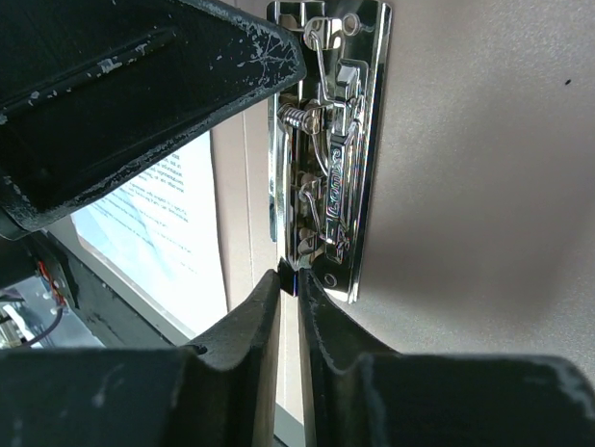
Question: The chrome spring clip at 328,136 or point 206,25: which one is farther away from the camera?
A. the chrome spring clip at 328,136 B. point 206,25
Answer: A

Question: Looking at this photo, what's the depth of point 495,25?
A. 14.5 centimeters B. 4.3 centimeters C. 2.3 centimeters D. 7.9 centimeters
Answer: D

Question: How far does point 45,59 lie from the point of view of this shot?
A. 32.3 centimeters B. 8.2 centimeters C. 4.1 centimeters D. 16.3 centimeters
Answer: B

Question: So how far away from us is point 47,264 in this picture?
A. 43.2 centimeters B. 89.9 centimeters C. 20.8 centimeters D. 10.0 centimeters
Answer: A

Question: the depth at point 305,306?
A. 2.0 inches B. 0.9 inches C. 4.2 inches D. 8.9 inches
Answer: C

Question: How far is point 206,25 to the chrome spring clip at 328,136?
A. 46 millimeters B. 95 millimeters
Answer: A

